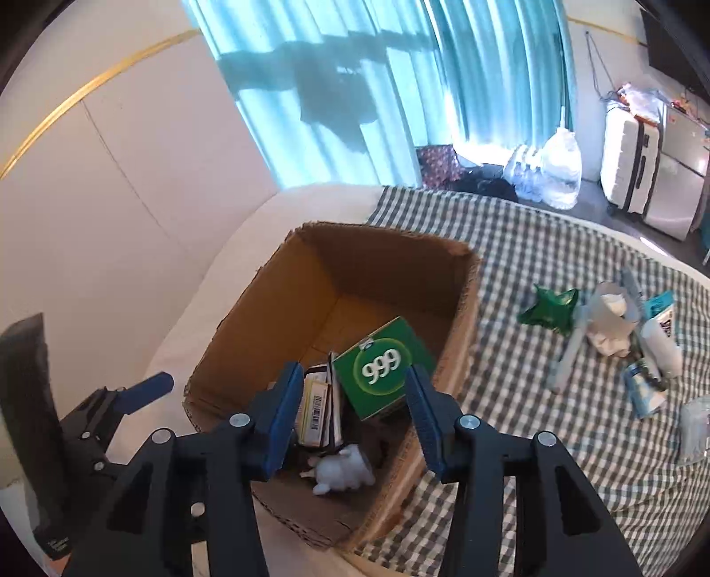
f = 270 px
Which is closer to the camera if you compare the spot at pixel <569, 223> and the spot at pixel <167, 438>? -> The spot at pixel <167, 438>, I think.
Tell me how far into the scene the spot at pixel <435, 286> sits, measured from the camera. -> Roughly 296 mm from the viewpoint.
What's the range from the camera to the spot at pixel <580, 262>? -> Somewhere near 312 mm.
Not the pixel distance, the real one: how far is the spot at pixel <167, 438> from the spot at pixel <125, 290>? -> roughly 602 mm
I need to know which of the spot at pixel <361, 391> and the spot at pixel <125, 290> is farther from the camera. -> It would be the spot at pixel <125, 290>.
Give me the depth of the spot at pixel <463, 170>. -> I'd say 1500 mm.
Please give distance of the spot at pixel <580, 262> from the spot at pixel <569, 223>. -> Approximately 73 mm.
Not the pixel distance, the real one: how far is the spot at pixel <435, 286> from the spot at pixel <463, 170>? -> Somewhere around 1559 mm.
